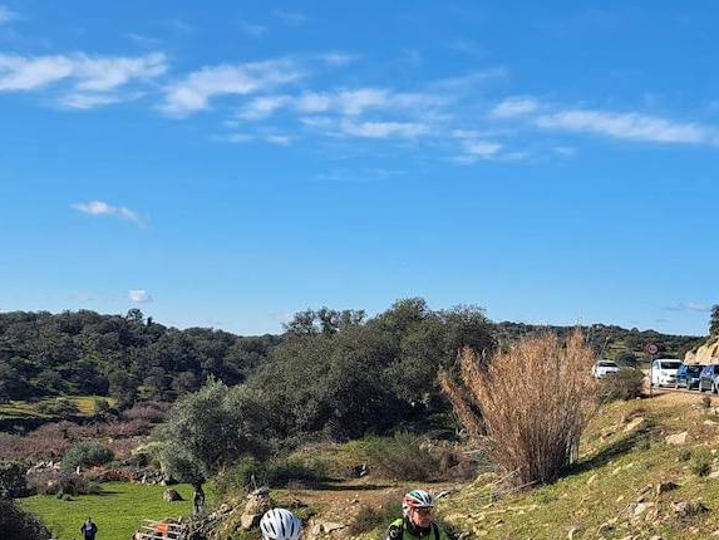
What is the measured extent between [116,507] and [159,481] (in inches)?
245

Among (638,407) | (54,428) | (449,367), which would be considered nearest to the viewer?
(638,407)

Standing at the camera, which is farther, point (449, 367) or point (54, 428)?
point (54, 428)

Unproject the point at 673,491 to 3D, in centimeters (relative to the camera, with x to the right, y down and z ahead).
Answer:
(581, 413, 1665)

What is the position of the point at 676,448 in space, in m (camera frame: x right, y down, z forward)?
(6.95, 3.95, 19.80)

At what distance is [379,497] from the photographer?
30.9 meters

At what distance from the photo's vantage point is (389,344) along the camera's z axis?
177 feet

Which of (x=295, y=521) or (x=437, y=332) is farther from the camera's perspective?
(x=437, y=332)

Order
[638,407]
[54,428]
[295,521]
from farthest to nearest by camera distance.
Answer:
1. [54,428]
2. [638,407]
3. [295,521]

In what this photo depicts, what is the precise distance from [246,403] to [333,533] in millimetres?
20198

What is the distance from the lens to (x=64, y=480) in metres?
50.5

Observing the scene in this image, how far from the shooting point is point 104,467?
185 feet

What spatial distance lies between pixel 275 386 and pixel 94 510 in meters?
12.4

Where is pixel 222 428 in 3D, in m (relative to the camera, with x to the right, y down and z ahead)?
(-6.55, 7.77, 44.29)

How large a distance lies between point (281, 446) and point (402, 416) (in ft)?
27.0

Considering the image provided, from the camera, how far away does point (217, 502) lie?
3959 centimetres

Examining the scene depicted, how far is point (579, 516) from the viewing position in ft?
59.6

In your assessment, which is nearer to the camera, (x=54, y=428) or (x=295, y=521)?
(x=295, y=521)

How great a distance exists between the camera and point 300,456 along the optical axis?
41.2m

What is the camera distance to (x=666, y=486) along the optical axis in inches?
667

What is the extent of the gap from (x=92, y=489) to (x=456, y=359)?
21.3 meters

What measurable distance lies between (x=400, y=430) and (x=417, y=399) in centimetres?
844

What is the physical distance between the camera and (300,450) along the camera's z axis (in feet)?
146
